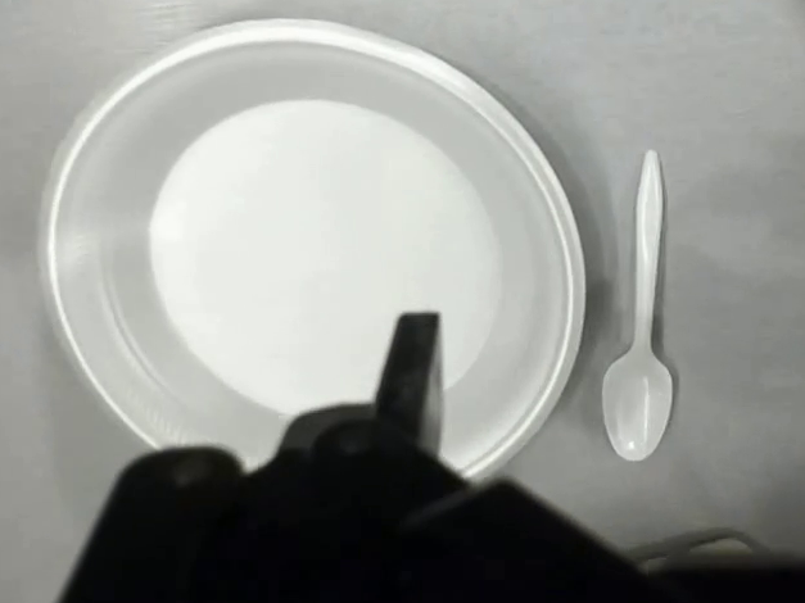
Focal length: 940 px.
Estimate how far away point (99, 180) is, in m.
0.385
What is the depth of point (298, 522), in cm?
11.2
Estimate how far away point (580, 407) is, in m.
0.427
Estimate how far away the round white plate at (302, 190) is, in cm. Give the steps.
Actual size ≈ 22.3 cm
Edge pixels: (43, 236), (580, 255)
Size in the image = sqrt((580 - 43)^2 + (255 - 236)^2) = 537 px
Depth = focal length * actual size / size in the image = 940 * 22.3 / 537 = 39.0 cm
